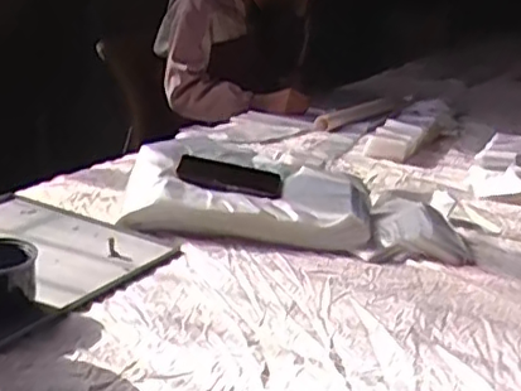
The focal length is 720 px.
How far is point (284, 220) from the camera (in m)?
1.09
